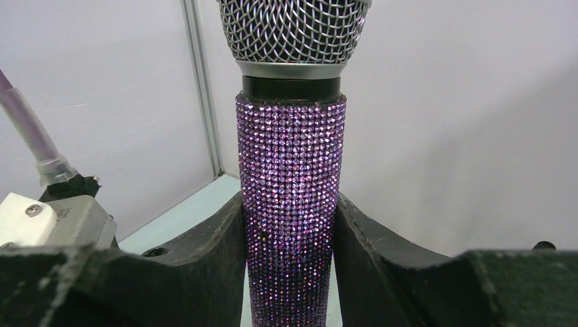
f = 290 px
**Depth comparison between the surface at (x=288, y=300) and the surface at (x=468, y=180): which is farther?**
the surface at (x=468, y=180)

**which is deeper the surface at (x=538, y=36) or the surface at (x=332, y=127)**
the surface at (x=538, y=36)

**Along the viewing direction, how far away is the surface at (x=234, y=50)? A rough figure will do.**
approximately 9 cm

**Estimate how far from the lens the surface at (x=426, y=71) is. A rough figure will do.**
approximately 53 cm

